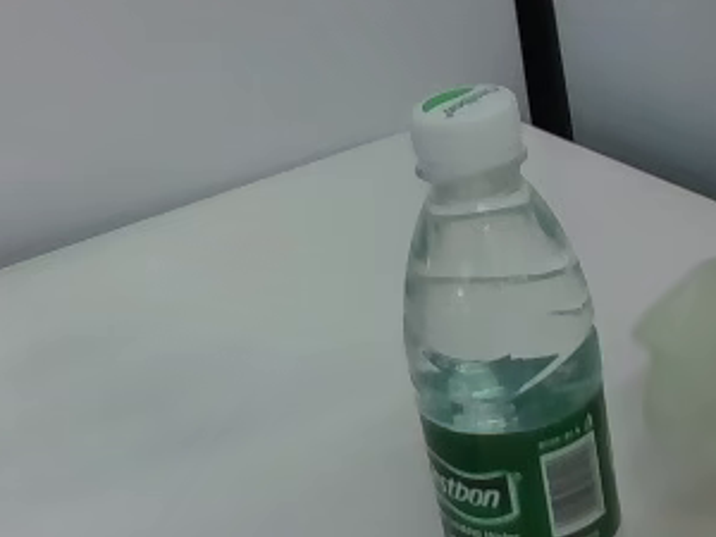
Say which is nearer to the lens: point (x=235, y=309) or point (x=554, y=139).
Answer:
Point (x=235, y=309)
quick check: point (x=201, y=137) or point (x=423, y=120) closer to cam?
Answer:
Point (x=423, y=120)
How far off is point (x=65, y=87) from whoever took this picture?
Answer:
Roughly 86.4 centimetres
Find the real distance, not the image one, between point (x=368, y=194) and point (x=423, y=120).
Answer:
Roughly 45.0 centimetres
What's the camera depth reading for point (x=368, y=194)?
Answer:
Roughly 86.6 centimetres
